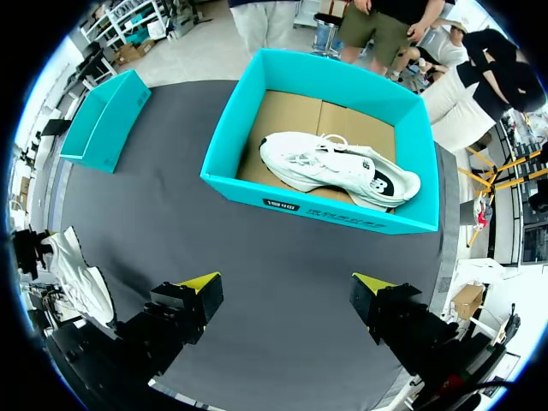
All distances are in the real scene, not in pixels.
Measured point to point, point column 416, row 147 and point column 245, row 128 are 36.1 cm apart.
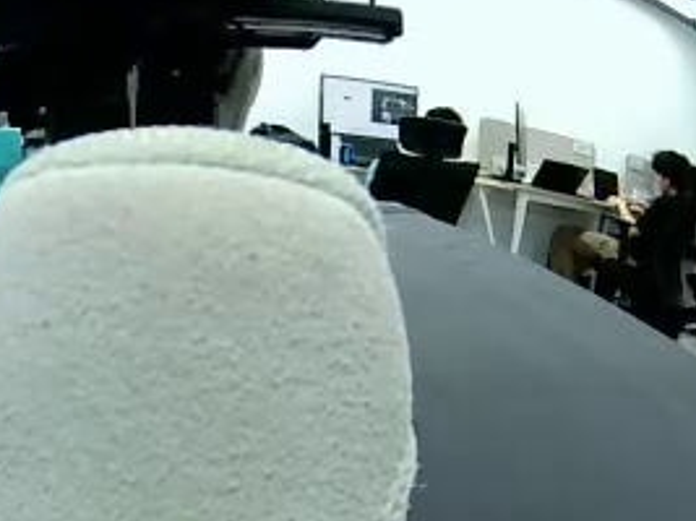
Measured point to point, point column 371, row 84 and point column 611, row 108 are 191.4 cm apart.
